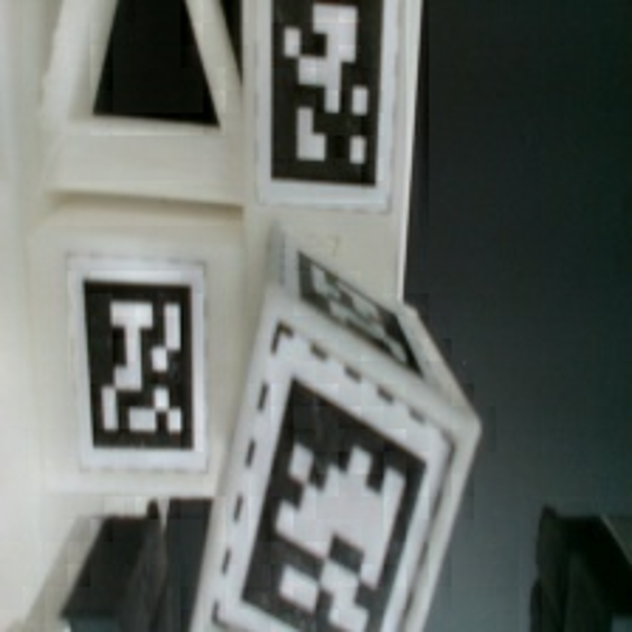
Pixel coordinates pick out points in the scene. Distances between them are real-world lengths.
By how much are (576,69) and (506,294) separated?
4.8 cm

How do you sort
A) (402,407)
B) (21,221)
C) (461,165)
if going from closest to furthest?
(402,407) < (21,221) < (461,165)

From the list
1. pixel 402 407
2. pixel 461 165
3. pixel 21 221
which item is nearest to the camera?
pixel 402 407

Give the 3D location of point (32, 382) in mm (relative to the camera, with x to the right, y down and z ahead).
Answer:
(-57, 8, 89)

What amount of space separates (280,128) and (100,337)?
4.3 cm

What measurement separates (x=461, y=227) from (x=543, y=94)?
0.117 feet

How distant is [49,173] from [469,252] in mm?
127

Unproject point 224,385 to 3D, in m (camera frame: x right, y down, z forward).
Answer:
(-0.020, 0.009, 0.093)

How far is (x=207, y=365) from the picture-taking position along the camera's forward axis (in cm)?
9.2

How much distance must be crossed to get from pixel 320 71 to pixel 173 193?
0.113 ft

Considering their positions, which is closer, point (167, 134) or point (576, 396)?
point (167, 134)

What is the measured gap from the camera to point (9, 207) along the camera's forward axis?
0.270ft

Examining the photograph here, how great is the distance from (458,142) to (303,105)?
0.274 ft

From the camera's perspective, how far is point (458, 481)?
0.208ft

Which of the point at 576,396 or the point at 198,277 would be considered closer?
the point at 198,277

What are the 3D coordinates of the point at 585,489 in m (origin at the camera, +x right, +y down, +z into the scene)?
(0.107, 0.041, 0.181)

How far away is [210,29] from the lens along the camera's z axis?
90 millimetres

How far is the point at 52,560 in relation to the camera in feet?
0.323

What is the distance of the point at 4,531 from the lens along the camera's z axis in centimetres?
9.4

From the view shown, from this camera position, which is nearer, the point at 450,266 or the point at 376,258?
the point at 376,258

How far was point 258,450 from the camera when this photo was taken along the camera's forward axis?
0.199ft

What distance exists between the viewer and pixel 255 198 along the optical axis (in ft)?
0.287

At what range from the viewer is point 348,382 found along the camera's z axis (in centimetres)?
6.0
